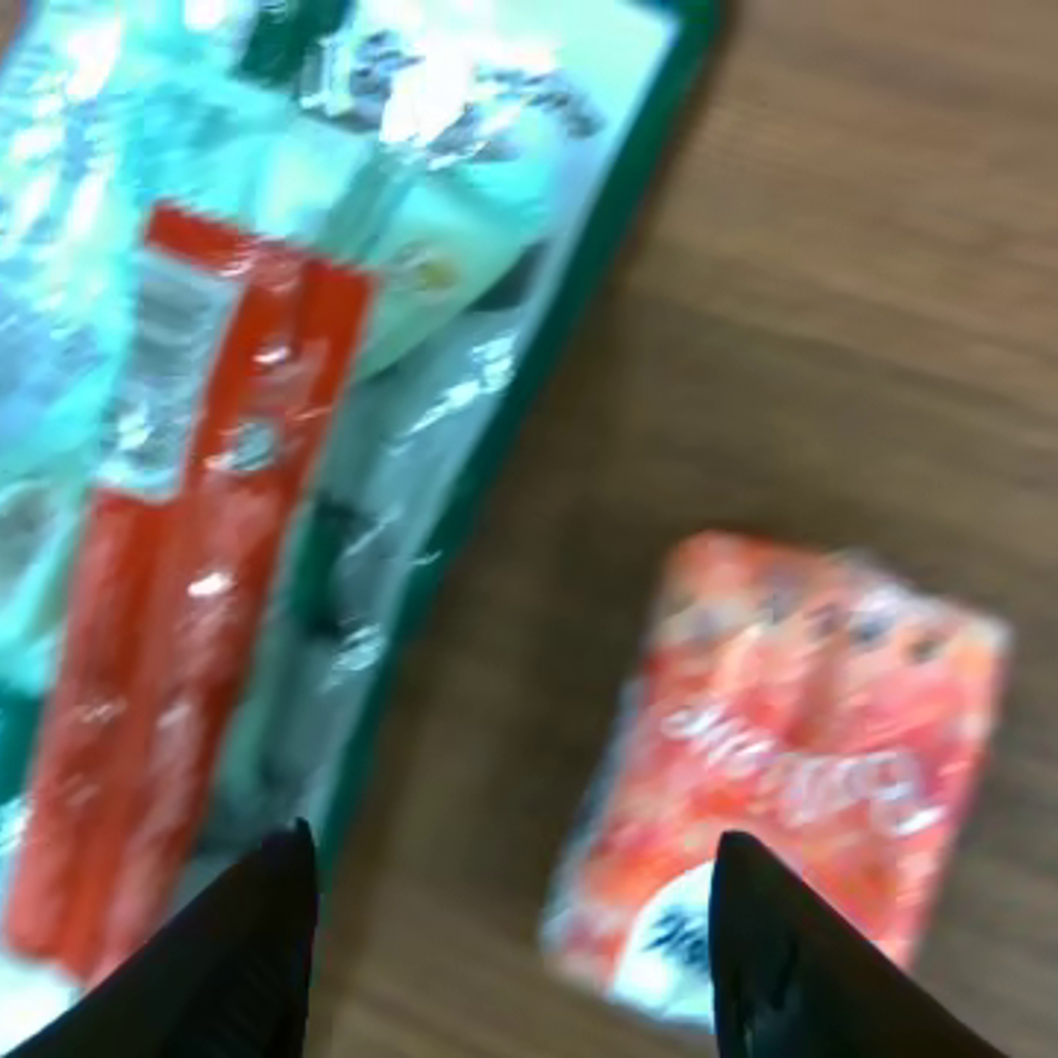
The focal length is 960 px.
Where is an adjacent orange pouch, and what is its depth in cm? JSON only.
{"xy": [786, 768], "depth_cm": 14.5}
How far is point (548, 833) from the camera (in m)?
0.18
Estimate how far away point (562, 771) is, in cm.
17.8
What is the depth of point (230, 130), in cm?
14.8
